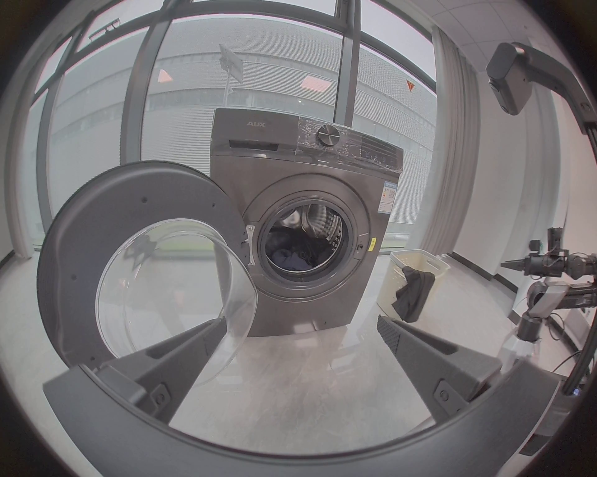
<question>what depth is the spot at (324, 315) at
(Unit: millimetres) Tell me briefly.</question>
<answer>The depth is 666 mm.</answer>
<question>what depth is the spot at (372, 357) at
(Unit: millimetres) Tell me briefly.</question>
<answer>The depth is 585 mm.</answer>
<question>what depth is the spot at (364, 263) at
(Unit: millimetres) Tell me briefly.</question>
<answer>The depth is 593 mm.</answer>
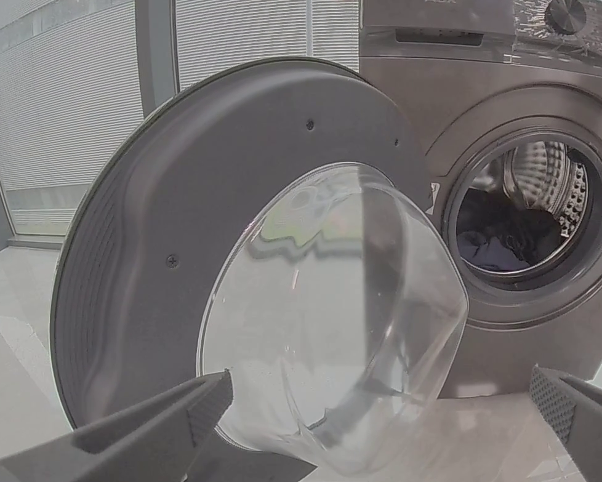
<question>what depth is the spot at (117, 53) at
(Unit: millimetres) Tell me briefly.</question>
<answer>The depth is 1073 mm.</answer>
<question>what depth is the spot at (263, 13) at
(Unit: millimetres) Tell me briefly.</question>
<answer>The depth is 1016 mm.</answer>
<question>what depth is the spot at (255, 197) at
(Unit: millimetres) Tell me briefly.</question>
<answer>The depth is 207 mm.</answer>
